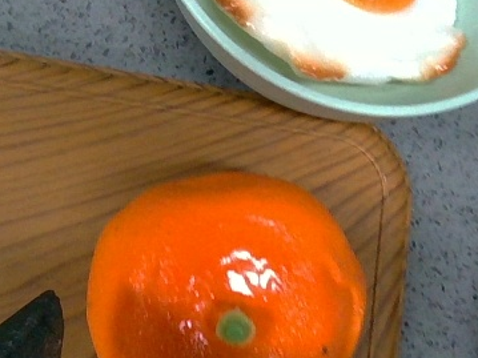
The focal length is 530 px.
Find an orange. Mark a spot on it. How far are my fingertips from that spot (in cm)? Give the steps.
Where the fingertips would meet: at (284, 313), depth ≈ 10.2 cm
Orange: at (227, 292), depth ≈ 12.0 cm
Forward = object depth − fingertip depth = 12.0 − 10.2 = 1.8 cm
Right of the fingertips ≈ -1.1 cm
Down from the fingertips ≈ -0.2 cm
Straight-line distance = √(forward² + right² + down²) = √(1.8² + (-1.1)² + (-0.2)²) = 2.1 cm
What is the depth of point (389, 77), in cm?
18.1
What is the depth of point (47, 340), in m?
0.094
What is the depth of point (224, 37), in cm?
14.3
